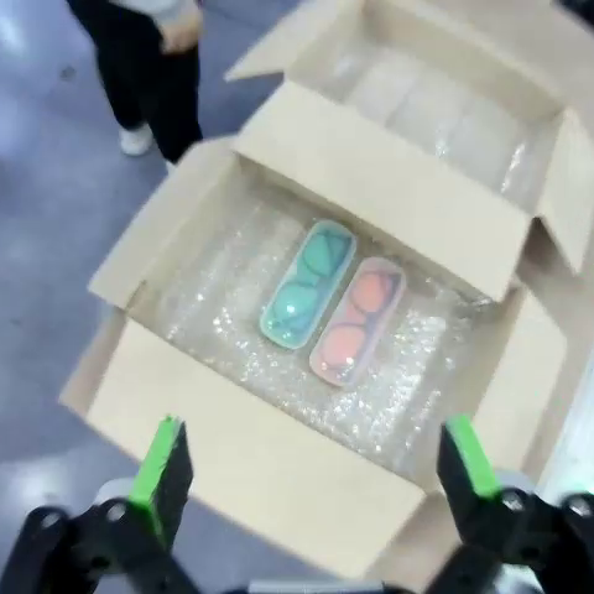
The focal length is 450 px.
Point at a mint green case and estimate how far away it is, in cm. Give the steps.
Pixel: (308, 282)
Endpoints: (287, 272), (332, 297)
Size in the image = sqrt((332 - 287)^2 + (297 - 272)^2) = 51 px
Actual size ≈ 6.2 cm
Distance = focal length * actual size / size in the image = 450 * 6.2 / 51 = 54.7 cm
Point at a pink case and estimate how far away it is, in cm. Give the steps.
Pixel: (358, 319)
Endpoints: (326, 381), (392, 262)
Size in the image = sqrt((392 - 326)^2 + (381 - 262)^2) = 136 px
Actual size ≈ 17.3 cm
Distance = focal length * actual size / size in the image = 450 * 17.3 / 136 = 57.2 cm
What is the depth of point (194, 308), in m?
0.531
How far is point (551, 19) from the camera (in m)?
0.751
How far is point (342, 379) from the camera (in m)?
0.520
